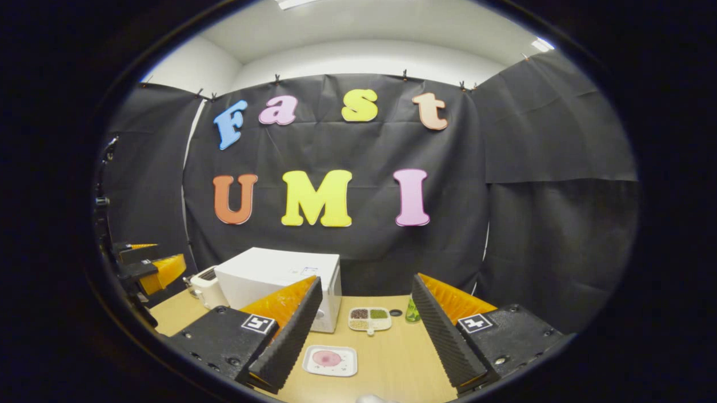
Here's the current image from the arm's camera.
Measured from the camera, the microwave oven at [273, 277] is 0.490 m away.
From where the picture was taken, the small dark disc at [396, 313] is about 0.595 m away.
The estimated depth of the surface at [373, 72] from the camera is 0.868 m.
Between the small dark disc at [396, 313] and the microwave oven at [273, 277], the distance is 0.497 m.
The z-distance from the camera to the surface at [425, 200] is 0.852 m.
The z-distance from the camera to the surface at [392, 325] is 0.520 m.
